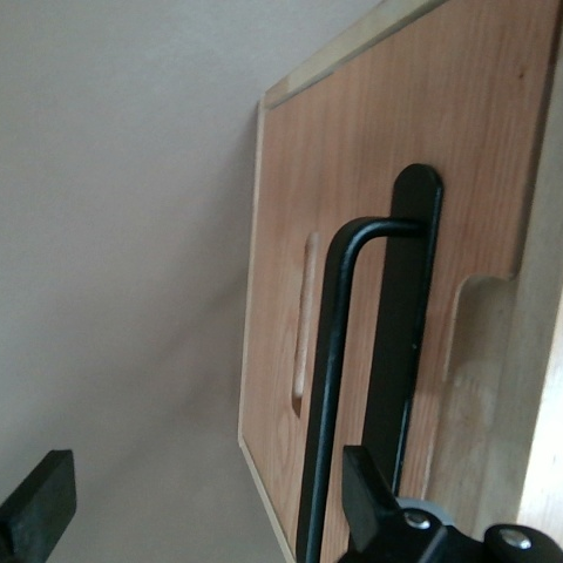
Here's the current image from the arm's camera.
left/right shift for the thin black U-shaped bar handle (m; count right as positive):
+0.076
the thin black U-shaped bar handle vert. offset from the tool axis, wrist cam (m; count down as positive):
-0.074
